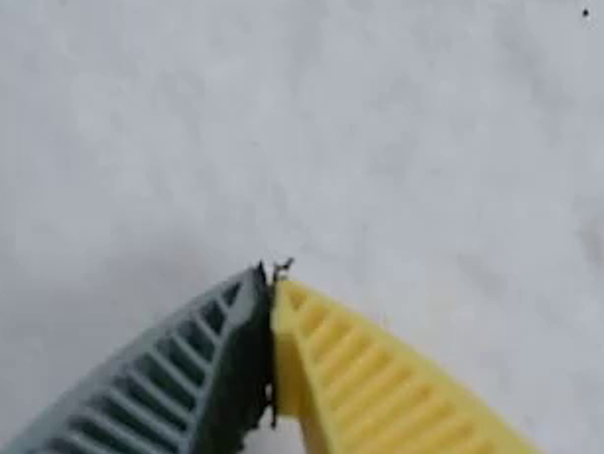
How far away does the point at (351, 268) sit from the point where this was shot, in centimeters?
Around 14.5 cm.
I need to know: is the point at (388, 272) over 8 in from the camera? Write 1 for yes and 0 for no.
0
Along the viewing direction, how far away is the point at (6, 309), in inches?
Its depth is about 6.1 in.
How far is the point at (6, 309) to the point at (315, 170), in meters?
Looks like 0.058 m.
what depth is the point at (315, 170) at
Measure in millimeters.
It's 147 mm away.
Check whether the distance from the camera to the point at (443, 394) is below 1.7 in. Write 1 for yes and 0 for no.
0
